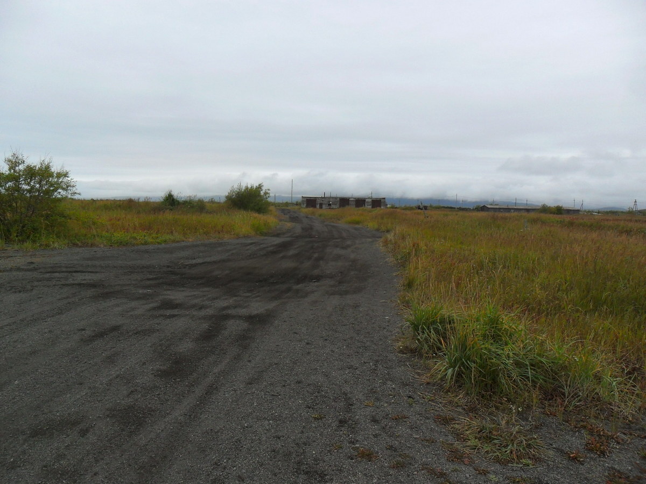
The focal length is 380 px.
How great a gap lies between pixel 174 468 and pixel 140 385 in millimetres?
1323

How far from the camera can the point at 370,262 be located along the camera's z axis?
11641 millimetres

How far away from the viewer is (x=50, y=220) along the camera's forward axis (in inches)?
512

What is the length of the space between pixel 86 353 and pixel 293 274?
19.4 feet

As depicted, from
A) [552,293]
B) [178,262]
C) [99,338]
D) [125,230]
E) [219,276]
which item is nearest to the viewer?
[99,338]

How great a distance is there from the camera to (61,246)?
39.5 ft

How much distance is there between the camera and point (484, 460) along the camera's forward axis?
2664 mm

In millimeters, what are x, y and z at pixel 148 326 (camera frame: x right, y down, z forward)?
(-2406, 1164, 5305)

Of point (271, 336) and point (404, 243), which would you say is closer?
point (271, 336)

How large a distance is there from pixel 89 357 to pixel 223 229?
1502 centimetres

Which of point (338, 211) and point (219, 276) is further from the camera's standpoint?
point (338, 211)

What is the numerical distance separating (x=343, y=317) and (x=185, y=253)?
805cm

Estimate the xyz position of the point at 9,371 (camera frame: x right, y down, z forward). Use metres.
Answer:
(-3.12, 1.29, 3.82)

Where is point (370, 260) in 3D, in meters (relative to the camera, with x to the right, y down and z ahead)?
(1.48, 0.57, 12.04)

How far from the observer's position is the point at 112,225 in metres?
15.4

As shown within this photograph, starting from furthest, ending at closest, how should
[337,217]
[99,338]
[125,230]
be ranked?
[337,217], [125,230], [99,338]

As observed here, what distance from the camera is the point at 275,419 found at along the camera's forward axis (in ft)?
10.2

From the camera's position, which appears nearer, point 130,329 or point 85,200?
point 130,329

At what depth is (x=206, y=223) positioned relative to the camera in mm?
18766

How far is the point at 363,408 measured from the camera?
3.31 meters

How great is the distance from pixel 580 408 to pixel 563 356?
0.58m

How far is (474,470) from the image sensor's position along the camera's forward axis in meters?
2.56

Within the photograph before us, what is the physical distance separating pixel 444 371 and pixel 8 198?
47.0ft
